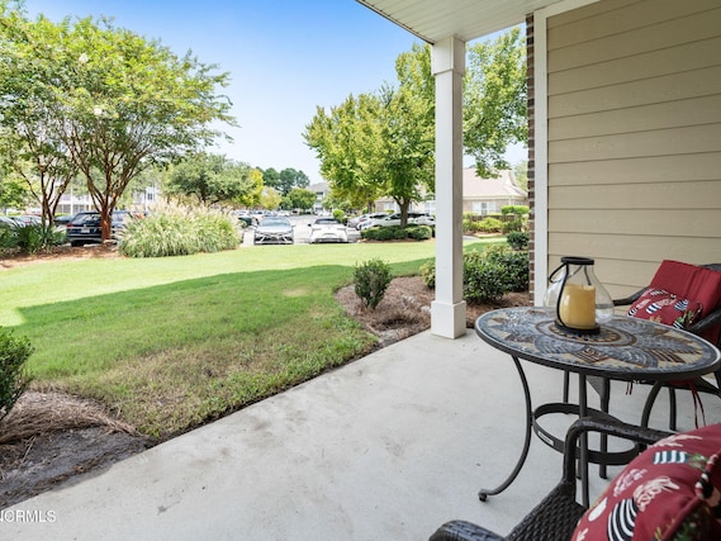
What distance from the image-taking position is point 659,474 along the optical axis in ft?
1.83

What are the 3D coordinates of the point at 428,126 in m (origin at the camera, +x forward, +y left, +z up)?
(12.88, -2.17, 4.63)

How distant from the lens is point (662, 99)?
2.84 m

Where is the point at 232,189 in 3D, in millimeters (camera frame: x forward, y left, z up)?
(21689, 7053, 4447)

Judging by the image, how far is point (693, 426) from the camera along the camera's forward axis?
2291 mm

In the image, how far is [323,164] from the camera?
15779mm

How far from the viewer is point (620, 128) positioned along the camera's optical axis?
9.87ft

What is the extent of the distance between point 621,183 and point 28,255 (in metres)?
10.4

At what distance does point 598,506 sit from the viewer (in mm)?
621

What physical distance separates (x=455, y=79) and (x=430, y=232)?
473 inches

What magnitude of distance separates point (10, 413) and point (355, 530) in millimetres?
2096

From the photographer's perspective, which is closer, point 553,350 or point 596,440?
point 553,350

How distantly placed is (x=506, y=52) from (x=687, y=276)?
1262cm

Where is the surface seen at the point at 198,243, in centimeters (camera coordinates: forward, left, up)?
(953, 394, 64)

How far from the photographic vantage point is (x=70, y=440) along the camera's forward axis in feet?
6.74

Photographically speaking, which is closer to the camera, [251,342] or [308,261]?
[251,342]

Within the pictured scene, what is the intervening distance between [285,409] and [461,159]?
2661mm

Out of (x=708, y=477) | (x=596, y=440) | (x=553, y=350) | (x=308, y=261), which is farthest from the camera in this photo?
(x=308, y=261)

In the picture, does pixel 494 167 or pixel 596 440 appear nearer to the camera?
pixel 596 440

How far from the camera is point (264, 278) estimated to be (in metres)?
6.63

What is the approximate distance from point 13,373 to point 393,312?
3.38 m

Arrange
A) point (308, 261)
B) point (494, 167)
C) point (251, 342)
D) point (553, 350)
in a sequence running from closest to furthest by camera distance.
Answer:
point (553, 350) → point (251, 342) → point (308, 261) → point (494, 167)

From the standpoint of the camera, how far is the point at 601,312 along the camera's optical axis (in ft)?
5.17
